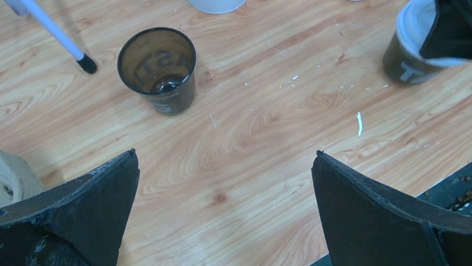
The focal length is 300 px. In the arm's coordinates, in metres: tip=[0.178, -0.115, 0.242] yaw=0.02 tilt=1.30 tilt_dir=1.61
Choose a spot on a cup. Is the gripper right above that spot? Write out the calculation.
Cup: pixel (409, 69)
Where the gripper would land: (236, 214)
Error right in the image: about 0.211 m
Error up in the image: about 0.161 m
Image right, in the arm's axes = (cos(yaw), sin(yaw)) = (cos(0.02), sin(0.02)) = (1.000, 0.020)
Image up, in the arm's axes = (-sin(yaw), cos(yaw)) = (-0.020, 1.000)
Move = error right * image right + error up * image up = 0.211 * (1.000, 0.020) + 0.161 * (-0.020, 1.000) = (0.208, 0.165) m
New position = tip + move = (0.178, -0.115) + (0.208, 0.165) = (0.386, 0.050) m
Length of the move = sqrt(0.208^2 + 0.165^2) = 0.265 m
Lined up (within 0.02 m)? 0.265 >= 0.02, so no
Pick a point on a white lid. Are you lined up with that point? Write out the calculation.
White lid: pixel (417, 14)
Where the gripper would land: (236, 214)
Error right in the image: about 0.203 m
Error up in the image: about 0.197 m
Image right, in the arm's axes = (cos(yaw), sin(yaw)) = (cos(0.02), sin(0.02)) = (1.000, 0.020)
Image up, in the arm's axes = (-sin(yaw), cos(yaw)) = (-0.020, 1.000)
Move = error right * image right + error up * image up = 0.203 * (1.000, 0.020) + 0.197 * (-0.020, 1.000) = (0.199, 0.201) m
New position = tip + move = (0.178, -0.115) + (0.199, 0.201) = (0.377, 0.086) m
Length of the move = sqrt(0.199^2 + 0.201^2) = 0.283 m
Lined up (within 0.02 m)? 0.283 >= 0.02, so no
